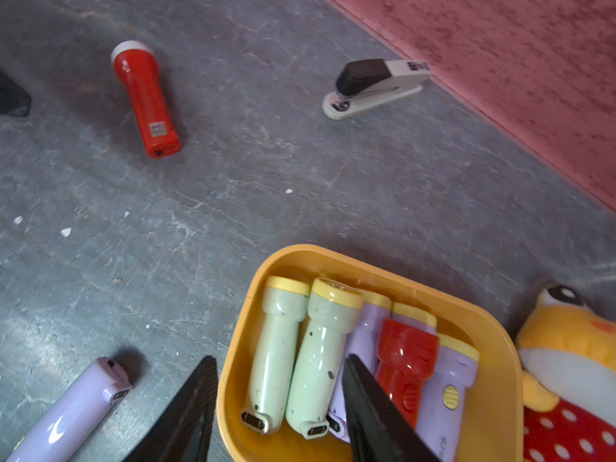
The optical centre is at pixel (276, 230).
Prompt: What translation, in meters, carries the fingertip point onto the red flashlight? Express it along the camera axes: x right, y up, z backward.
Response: (-0.142, 0.180, -0.190)

